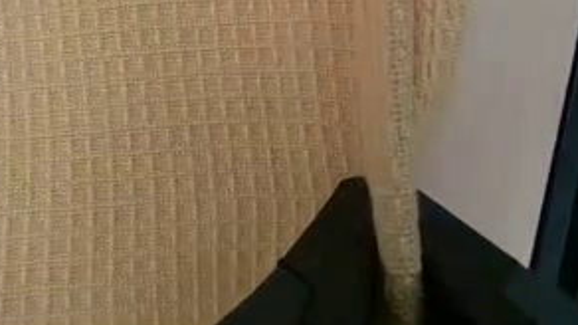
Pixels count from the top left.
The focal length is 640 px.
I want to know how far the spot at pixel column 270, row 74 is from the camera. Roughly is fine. Maybe 5 inches.
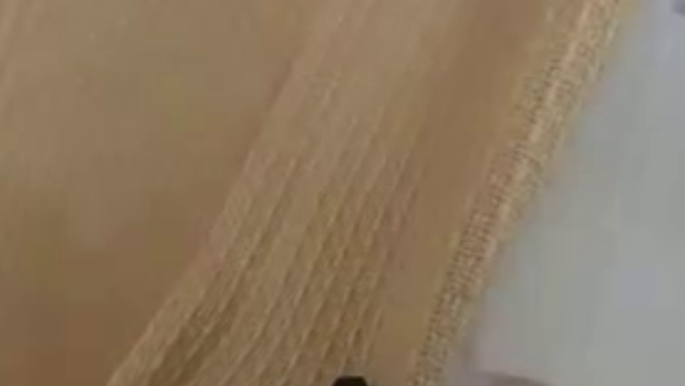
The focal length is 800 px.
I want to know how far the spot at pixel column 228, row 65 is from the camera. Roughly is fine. Maybe 6 inches.
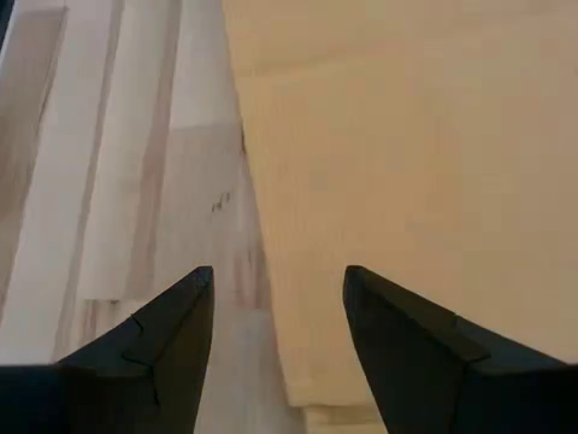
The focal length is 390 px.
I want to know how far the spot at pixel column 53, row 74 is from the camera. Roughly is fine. Maybe 10 inches.
